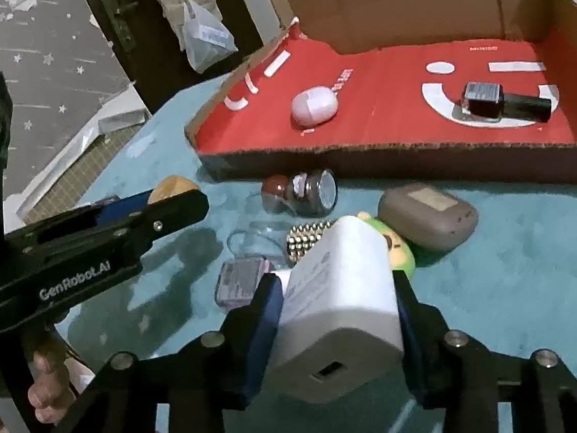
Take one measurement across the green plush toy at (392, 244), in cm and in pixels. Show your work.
Real size ≈ 3.6 cm
Edge pixels: (374, 217), (412, 275)
Size in pixels = sqrt((412 - 374)^2 + (275 - 217)^2) = 69 px
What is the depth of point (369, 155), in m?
0.195
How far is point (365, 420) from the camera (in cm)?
11.9
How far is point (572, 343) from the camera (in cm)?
10.6
